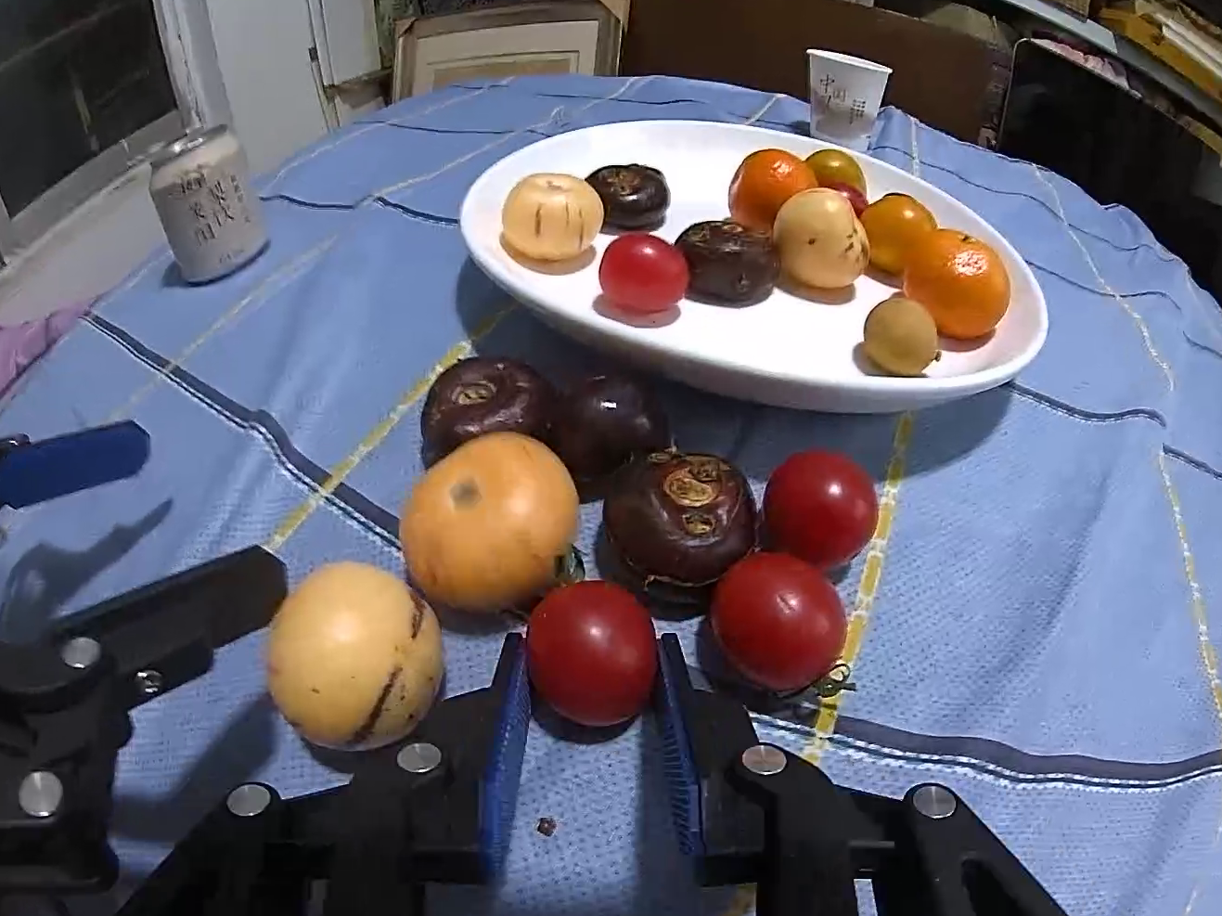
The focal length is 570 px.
- To end up at the paper cup, does the tan round fruit seen at column 355, row 664 have to move farther from the camera or closer to it?
= farther
- To end up at the paper cup, does the white oval plate seen at column 788, row 350 have to move farther from the camera or closer to it?
= farther
- From the camera's view, compared with the white oval plate seen at column 788, row 350, is the tan round fruit seen at column 355, row 664 right or left?
= left
- To place the paper cup at the red tomato seen at column 592, row 643, would a person move it down or up in the picture?
= down
- right or left: where does the red tomato seen at column 592, row 643 have to go to get to the tan round fruit seen at column 355, row 664?
= left
- Relative to the camera, is the white oval plate seen at column 788, row 350 closer or farther than the red tomato seen at column 592, row 643?
= farther
